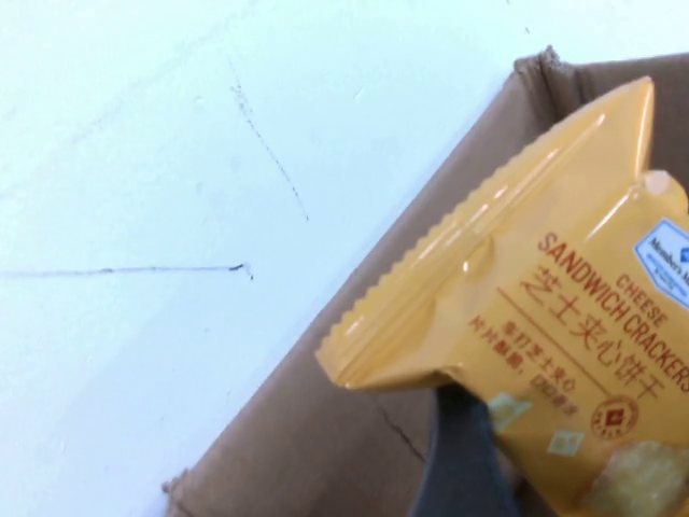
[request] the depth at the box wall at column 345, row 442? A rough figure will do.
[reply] 0.28 m
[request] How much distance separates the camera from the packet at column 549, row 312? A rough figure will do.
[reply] 0.11 m
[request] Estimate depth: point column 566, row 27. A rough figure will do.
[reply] 0.39 m
